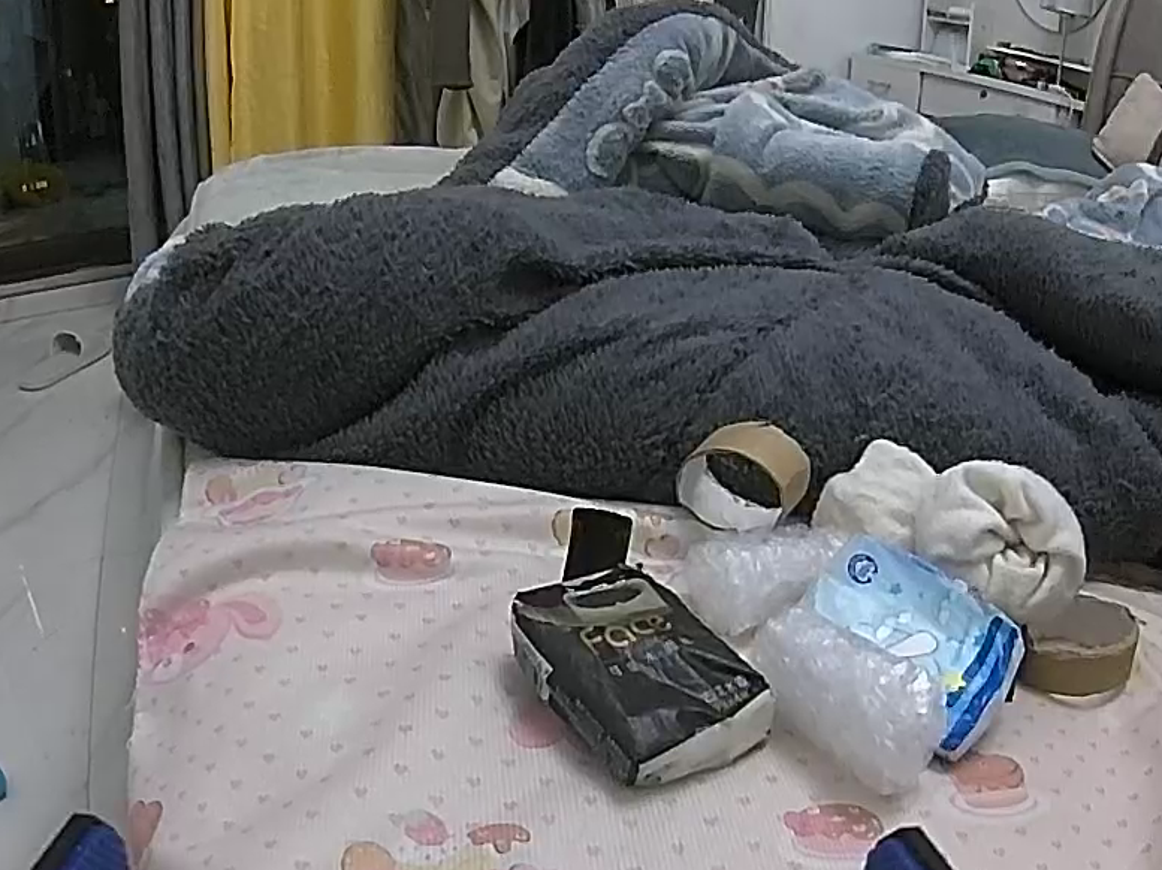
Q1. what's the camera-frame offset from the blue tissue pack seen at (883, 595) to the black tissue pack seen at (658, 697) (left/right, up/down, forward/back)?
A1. Left: 3.4 in, then down: 1.0 in, then back: 1.7 in.

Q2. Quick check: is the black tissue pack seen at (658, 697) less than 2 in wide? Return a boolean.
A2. False

